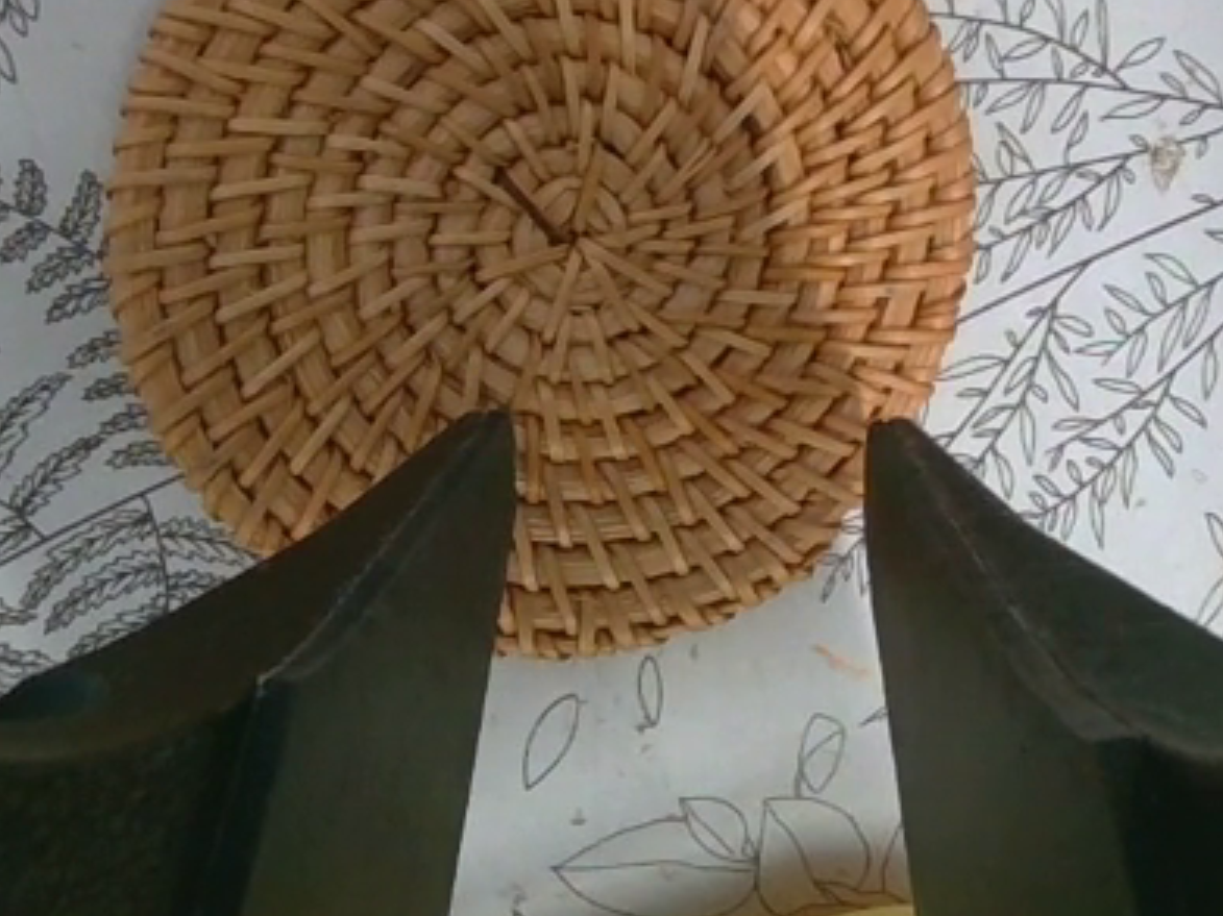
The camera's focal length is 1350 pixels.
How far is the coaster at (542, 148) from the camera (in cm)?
15.2
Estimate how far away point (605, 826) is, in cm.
16.6
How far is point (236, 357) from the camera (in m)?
0.147
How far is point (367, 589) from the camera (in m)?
0.093
